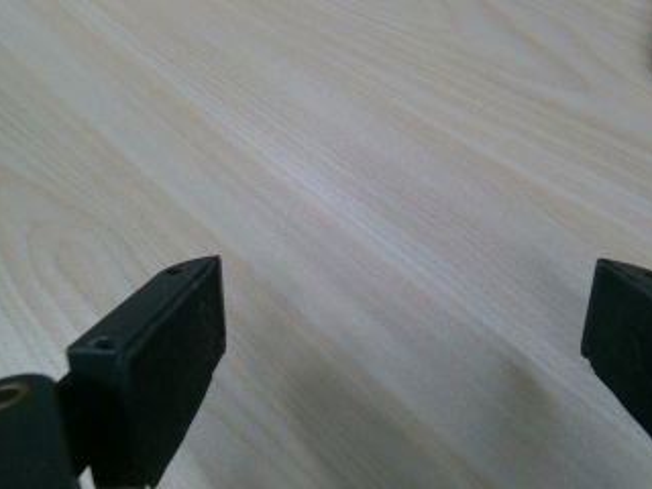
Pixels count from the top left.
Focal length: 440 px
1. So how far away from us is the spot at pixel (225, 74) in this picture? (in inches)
roughly 7.0 in
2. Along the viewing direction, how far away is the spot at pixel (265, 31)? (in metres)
roughly 0.187 m
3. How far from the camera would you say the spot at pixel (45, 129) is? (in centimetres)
roughly 17.3 cm
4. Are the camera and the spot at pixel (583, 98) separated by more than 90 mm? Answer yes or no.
yes
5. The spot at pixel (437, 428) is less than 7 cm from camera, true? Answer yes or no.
no
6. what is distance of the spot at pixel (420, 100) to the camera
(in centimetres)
roughly 16.2 cm
